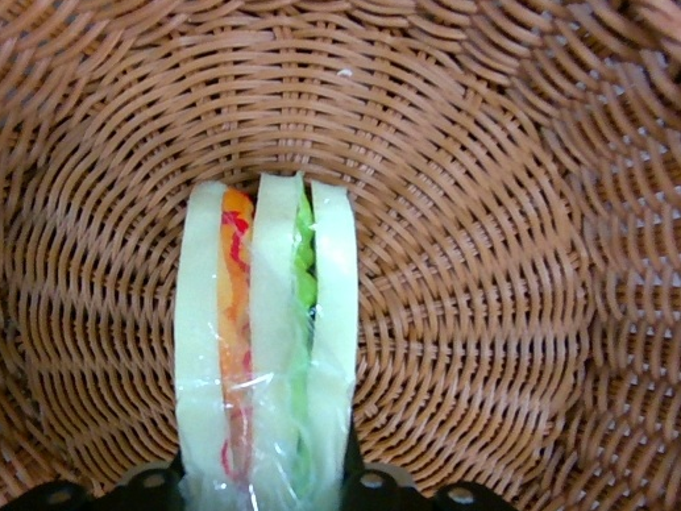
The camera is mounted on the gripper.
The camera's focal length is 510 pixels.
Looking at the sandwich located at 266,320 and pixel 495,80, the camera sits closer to the sandwich located at 266,320.
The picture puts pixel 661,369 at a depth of 16.9 cm.
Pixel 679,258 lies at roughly 15.7 cm from the camera.
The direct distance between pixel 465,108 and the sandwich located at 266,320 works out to 9.6 cm.
